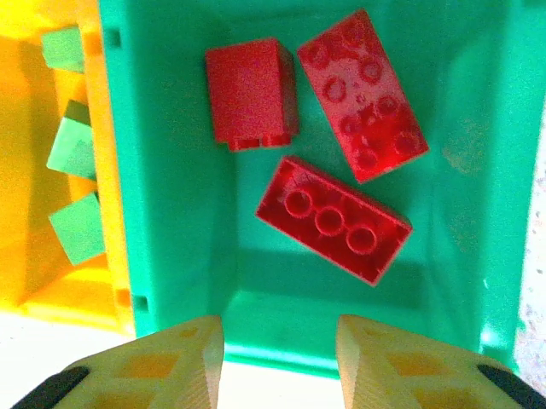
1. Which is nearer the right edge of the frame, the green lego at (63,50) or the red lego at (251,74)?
The red lego
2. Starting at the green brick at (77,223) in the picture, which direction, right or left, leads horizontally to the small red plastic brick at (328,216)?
Right
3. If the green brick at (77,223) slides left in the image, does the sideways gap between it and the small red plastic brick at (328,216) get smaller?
No
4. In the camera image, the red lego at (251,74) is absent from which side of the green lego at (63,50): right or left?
Left
